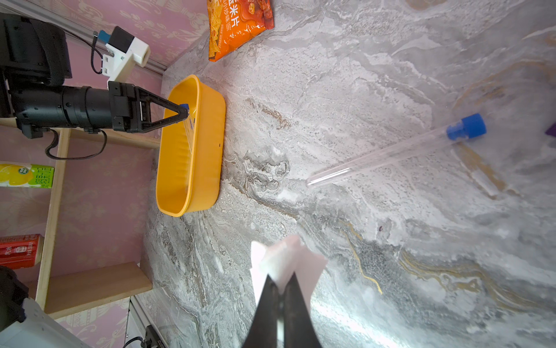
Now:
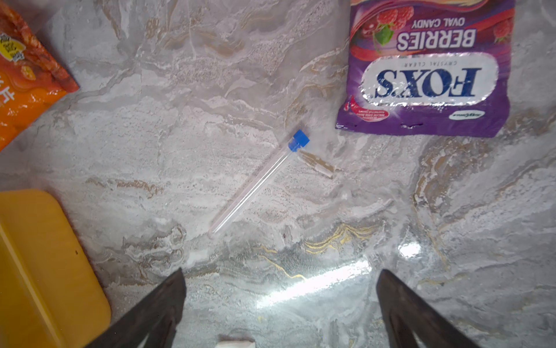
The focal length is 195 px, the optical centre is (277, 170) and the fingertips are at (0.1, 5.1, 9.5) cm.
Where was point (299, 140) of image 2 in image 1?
[468, 126]
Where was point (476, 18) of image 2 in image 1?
out of view
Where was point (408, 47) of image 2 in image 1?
out of view
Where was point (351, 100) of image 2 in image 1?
out of view
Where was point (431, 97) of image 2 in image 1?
out of view
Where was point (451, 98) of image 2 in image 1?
out of view
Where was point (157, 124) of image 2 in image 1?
[313, 69]
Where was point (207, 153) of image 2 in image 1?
[343, 108]
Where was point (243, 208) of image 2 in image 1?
[350, 175]
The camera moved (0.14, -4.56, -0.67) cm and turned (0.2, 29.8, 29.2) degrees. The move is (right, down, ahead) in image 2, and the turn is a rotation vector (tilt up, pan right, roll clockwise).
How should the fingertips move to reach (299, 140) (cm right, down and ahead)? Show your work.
In image 1: (468, 126)
Lens distortion: small
Corrected for the turn = (468, 126) rotated by (-0.2, -29.8, -29.2) degrees = (300, 92)
Shift in y = 92 − 140 = -48 px
Pixels from centre = 92 − 170 = -78 px
Depth = (focal length × move down − pixels from centre × move ahead) ÷ shift = (195 × (-4.56) − (-78) × (-0.67)) ÷ (-48) = (-889.2 − 52.26) ÷ (-48) = -941.46 ÷ (-48) = 19.6 cm
Right of the camera ≈ 2.2 cm
Down from the camera ≈ -2.8 cm
From the fingertips = (right, down, depth) − fingertips = (2.2, -2.8, 19.6) − (0.1, 5.1, 9.5) = (2.1, -7.9, 10.1) cm
Would the fingertips close on that exact spot? no
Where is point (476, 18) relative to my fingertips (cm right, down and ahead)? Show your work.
In image 1: out of view, so can't triangulate
Depth by eye ≈ 14.2 cm
Right of the camera ≈ 14.5 cm
Down from the camera ≈ -10.4 cm
From the fingertips = (right, down, depth) − fingertips = (14.5, -10.4, 14.2) − (0.1, 5.1, 9.5) = (14.4, -15.5, 4.7) cm
Would the fingertips close on that exact spot? no
